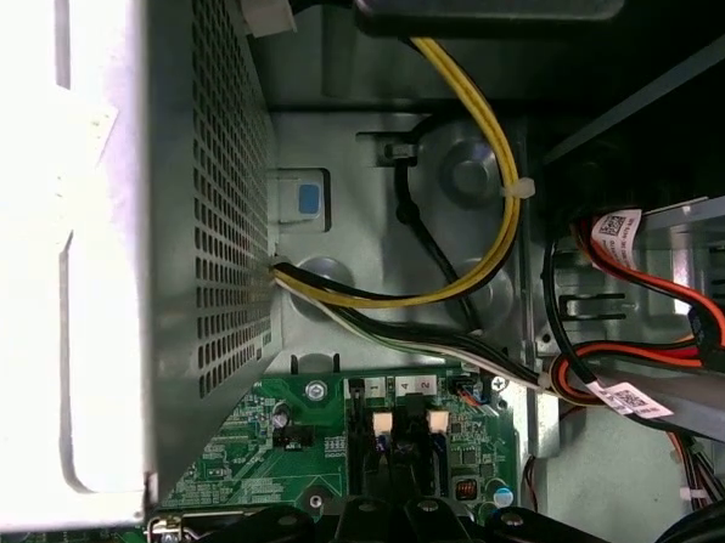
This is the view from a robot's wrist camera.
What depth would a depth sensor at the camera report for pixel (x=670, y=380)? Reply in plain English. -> About 13 centimetres from the camera.
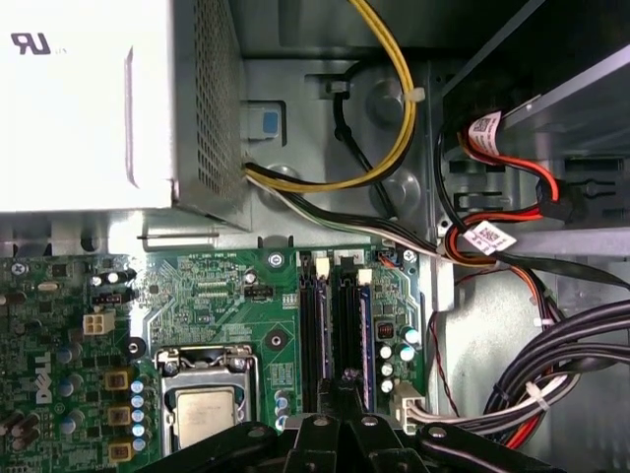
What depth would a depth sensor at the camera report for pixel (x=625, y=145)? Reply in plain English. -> About 20 centimetres from the camera.
